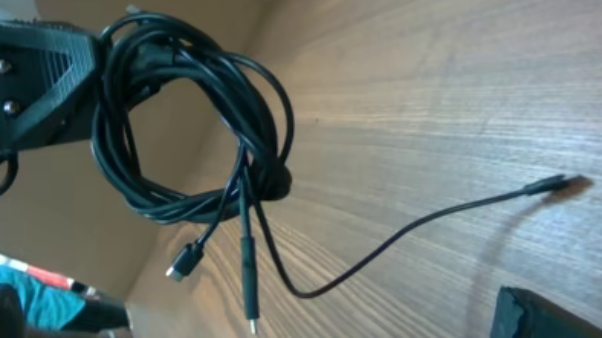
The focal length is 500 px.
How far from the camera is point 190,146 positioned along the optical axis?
977mm

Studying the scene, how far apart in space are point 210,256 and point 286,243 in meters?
0.208

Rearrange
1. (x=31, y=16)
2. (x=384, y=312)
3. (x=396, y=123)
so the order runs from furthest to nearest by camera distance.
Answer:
(x=396, y=123) > (x=384, y=312) > (x=31, y=16)

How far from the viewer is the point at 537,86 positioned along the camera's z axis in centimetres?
32.3

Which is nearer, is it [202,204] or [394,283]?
[202,204]

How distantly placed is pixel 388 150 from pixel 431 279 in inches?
5.18

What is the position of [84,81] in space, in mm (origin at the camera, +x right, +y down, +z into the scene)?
(-97, -39, 213)

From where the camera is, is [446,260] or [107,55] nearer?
[107,55]

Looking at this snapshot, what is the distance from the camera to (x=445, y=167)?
36.5 cm

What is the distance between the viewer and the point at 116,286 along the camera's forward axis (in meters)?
0.963

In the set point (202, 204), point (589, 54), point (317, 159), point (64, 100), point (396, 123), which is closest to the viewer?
point (202, 204)

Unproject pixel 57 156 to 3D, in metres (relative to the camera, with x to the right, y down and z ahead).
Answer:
(-0.451, -0.022, 0.887)

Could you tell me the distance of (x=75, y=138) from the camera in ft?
0.840

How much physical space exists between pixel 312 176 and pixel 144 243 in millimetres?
561

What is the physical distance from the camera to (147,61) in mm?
203

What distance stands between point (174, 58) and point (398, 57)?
1.075 feet

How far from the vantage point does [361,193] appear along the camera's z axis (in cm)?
44.0

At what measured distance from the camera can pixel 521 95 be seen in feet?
1.087

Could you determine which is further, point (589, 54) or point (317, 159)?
point (317, 159)

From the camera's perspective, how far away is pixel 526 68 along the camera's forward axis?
0.336m

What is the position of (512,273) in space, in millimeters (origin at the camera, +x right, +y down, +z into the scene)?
(116, 57, 286)

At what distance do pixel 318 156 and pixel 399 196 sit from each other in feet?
0.517

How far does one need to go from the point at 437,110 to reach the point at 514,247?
0.139 metres
